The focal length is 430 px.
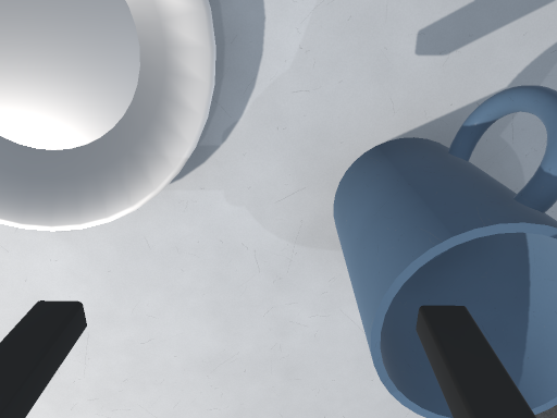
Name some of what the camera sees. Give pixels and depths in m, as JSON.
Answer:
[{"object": "plate", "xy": [98, 105], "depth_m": 0.214}, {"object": "mug", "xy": [487, 275], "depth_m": 0.204}]

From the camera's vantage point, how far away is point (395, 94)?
21.4cm

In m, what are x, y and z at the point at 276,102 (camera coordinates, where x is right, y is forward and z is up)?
(-0.001, 0.216, 0.053)

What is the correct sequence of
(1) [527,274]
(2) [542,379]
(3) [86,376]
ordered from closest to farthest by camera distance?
(2) [542,379]
(1) [527,274]
(3) [86,376]

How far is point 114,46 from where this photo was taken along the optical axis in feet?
0.668

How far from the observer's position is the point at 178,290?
258 millimetres

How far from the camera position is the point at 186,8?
0.609ft

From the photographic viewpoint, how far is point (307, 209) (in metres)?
0.238

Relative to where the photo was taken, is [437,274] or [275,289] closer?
[437,274]

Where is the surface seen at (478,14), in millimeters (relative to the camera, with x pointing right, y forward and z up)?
(93, 201, 90)

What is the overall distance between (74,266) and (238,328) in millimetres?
104

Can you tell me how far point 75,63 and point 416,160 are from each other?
0.165 metres

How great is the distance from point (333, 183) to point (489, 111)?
3.24 inches

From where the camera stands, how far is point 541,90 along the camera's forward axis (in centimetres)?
15.0

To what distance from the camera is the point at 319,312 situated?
0.263 m

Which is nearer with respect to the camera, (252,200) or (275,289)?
(252,200)

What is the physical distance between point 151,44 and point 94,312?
163 millimetres

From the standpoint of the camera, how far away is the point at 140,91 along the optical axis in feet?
0.688
